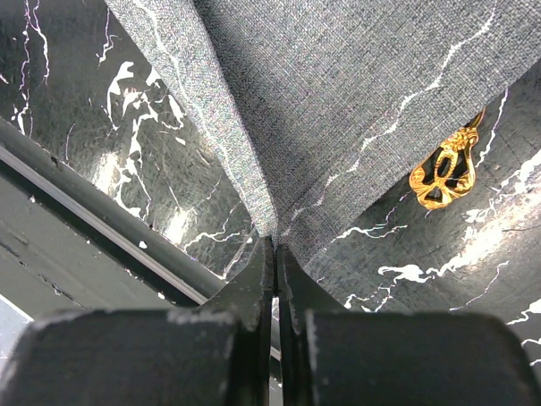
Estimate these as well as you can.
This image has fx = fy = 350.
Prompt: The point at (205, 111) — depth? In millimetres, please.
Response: Looking through the camera, the point at (205, 111) is about 156 millimetres away.

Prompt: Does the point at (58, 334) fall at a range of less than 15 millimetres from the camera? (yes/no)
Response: No.

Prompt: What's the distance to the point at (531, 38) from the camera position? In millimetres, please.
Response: Relative to the camera, the point at (531, 38) sits at a depth of 115 millimetres.

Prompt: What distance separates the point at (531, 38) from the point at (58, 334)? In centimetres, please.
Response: The point at (531, 38) and the point at (58, 334) sit about 15.2 centimetres from each other.

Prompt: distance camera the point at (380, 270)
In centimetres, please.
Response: The point at (380, 270) appears at a camera distance of 17.5 centimetres.

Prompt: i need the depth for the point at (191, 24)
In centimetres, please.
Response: Measured from the camera, the point at (191, 24) is 14.6 centimetres away.

